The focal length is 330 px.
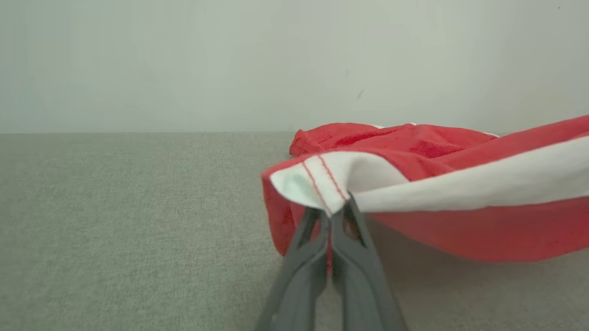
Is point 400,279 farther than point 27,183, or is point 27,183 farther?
point 27,183

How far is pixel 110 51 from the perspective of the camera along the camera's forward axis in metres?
0.442

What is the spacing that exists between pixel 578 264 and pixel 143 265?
0.315 meters

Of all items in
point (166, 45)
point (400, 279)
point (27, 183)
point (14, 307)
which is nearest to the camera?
point (14, 307)

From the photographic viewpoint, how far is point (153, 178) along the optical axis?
26.6 centimetres

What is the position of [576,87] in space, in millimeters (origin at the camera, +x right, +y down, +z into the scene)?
(658, -184, 686)

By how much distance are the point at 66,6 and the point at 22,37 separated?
0.067 m

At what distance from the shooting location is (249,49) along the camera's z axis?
1.585 ft

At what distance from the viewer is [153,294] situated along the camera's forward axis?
176mm

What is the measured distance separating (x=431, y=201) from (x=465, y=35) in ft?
1.865

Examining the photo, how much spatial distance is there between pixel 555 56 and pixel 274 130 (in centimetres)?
61.5

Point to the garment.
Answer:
(496, 203)

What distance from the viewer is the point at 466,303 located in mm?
191

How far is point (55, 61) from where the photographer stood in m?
0.431

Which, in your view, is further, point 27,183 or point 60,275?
point 27,183

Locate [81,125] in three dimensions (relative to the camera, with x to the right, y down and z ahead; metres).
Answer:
(-0.302, -0.058, 0.478)

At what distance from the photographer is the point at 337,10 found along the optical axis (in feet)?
1.588

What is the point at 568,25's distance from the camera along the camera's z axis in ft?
1.955
